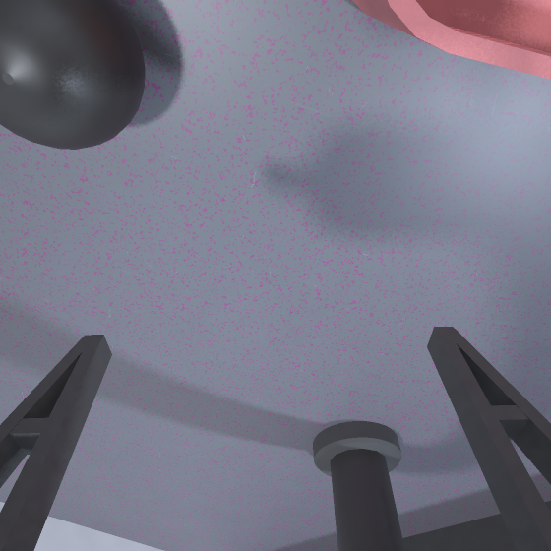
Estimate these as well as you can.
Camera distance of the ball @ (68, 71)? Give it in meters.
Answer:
~0.125m
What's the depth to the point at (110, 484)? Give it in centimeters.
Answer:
~47.5cm
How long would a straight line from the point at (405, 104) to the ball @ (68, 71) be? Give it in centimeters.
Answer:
~15.0cm
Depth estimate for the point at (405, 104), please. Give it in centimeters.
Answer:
~18.8cm
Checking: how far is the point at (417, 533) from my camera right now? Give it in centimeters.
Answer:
~56.6cm
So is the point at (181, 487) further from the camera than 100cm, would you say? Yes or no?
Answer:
no
